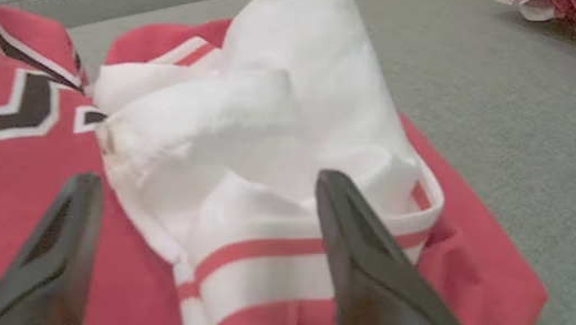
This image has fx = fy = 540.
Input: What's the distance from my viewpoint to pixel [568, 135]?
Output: The camera is 31.9 cm from pixel [568, 135].
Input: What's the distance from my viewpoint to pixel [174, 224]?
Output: The camera is 11.9 cm from pixel [174, 224].
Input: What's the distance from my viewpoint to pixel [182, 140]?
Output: The camera is 11.9 cm from pixel [182, 140].
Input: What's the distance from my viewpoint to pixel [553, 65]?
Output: The camera is 38.8 cm from pixel [553, 65].
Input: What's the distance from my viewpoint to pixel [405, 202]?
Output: The camera is 14.2 cm from pixel [405, 202].
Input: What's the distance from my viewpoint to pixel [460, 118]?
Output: The camera is 30.5 cm from pixel [460, 118].
